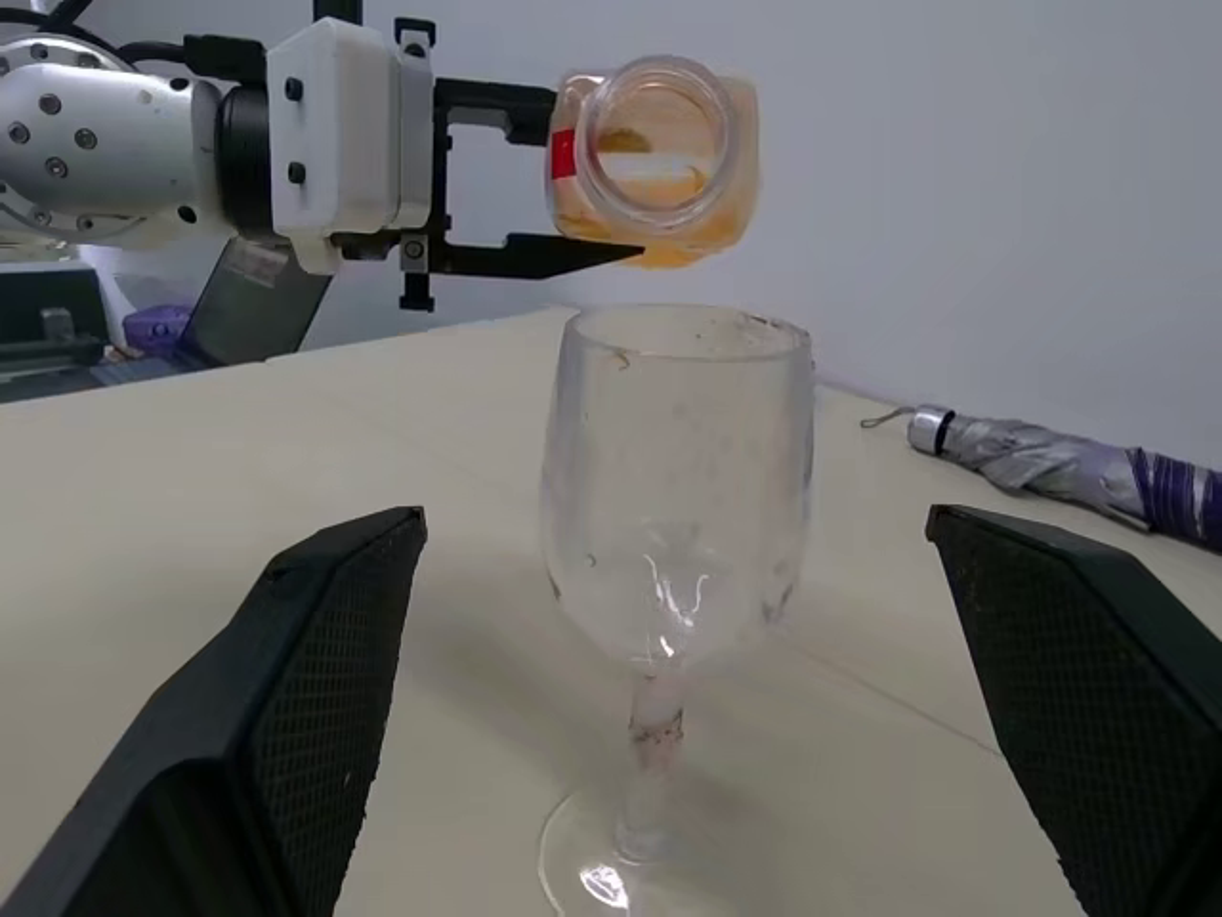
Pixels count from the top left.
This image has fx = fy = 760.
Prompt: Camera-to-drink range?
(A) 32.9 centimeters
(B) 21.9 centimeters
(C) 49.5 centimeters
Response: B

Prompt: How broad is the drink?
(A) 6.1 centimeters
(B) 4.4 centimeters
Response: A

